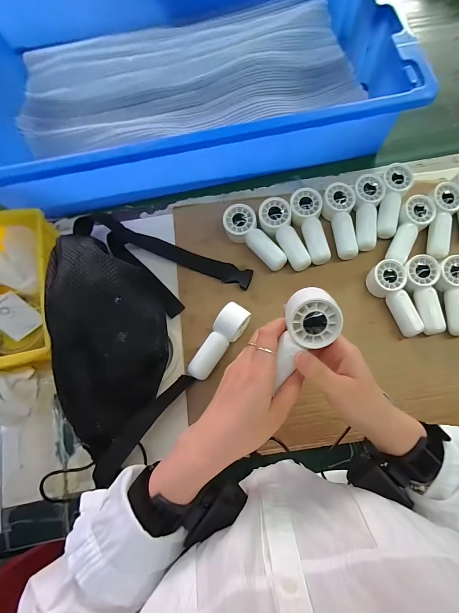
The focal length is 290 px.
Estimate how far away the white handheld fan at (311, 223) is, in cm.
43.8
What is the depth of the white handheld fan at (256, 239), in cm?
43.8
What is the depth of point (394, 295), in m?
0.40
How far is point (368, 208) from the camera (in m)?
0.43
